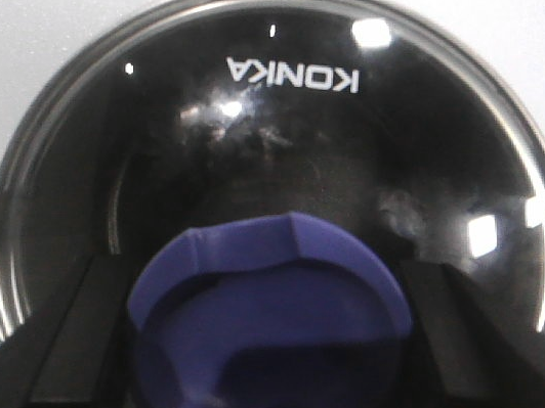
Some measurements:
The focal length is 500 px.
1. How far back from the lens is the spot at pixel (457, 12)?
8.7 in.
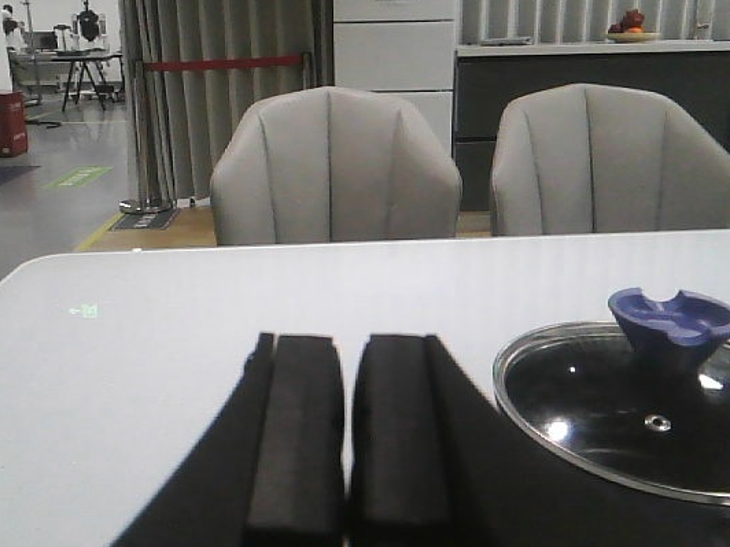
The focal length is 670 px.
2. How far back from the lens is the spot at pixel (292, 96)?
53.5 in.
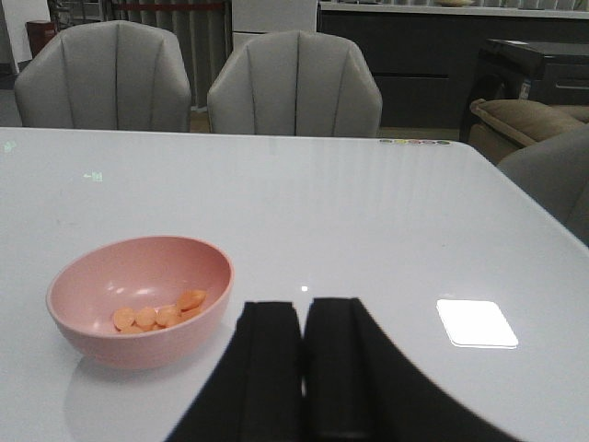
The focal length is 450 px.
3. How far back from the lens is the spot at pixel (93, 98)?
52.6 in.
